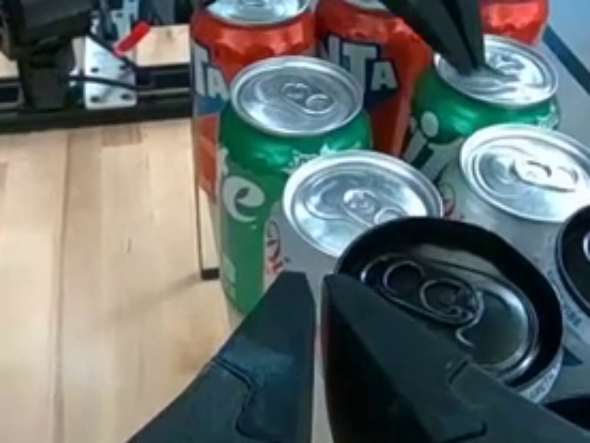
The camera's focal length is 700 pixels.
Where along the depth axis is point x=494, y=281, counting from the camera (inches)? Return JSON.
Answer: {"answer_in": 6.8}
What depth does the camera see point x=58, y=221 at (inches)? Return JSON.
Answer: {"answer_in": 23.2}
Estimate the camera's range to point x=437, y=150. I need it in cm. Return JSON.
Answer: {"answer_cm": 29.1}
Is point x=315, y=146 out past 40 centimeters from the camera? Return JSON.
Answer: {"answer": false}
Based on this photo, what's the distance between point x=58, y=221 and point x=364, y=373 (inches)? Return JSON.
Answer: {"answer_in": 21.7}
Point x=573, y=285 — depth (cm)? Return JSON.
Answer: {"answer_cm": 17.2}
